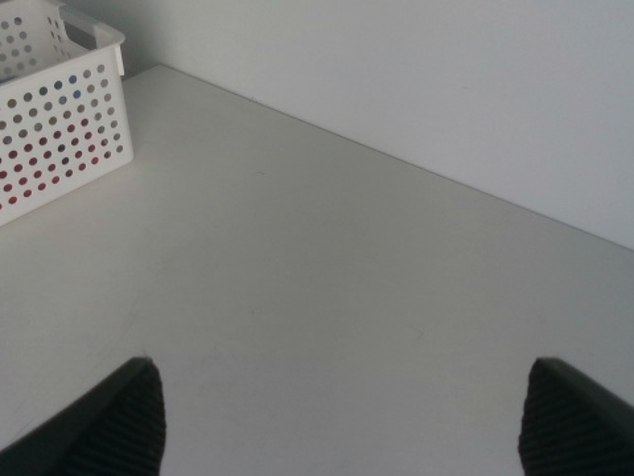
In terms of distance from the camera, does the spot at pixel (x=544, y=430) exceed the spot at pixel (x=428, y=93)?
No

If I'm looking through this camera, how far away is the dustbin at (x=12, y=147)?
Around 55.4cm

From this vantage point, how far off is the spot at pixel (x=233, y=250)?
Around 58.4cm

